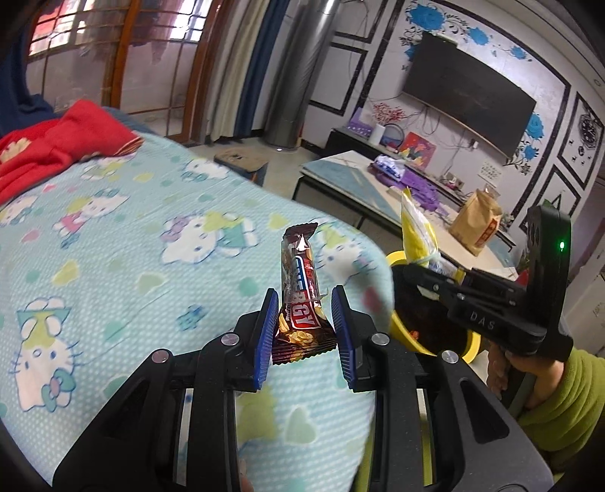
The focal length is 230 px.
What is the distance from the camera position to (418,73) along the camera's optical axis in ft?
5.03

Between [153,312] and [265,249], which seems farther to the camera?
[265,249]

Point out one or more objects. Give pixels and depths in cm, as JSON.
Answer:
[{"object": "brown snack bar wrapper", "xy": [299, 291], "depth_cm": 11.3}, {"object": "bed", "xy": [124, 246], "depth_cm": 20.4}]

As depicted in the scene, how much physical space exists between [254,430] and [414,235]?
212 mm

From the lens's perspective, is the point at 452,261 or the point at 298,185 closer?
the point at 452,261

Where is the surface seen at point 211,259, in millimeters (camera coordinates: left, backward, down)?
(98, -239, 19)

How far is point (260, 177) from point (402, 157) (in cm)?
136.3

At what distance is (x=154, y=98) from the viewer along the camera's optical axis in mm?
1325

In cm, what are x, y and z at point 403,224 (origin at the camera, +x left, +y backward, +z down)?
(-9.8, -21.1, -1.6)

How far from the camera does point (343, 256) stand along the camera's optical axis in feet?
0.99

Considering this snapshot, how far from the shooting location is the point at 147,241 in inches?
8.78

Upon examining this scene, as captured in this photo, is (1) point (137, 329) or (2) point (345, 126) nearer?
(1) point (137, 329)

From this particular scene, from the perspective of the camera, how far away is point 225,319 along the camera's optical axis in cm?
18.9

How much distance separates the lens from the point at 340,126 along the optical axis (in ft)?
7.37

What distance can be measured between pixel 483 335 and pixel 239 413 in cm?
18.0

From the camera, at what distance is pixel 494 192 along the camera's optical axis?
1.66m

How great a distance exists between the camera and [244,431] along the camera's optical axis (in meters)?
0.12

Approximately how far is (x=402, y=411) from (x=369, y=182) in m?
1.08
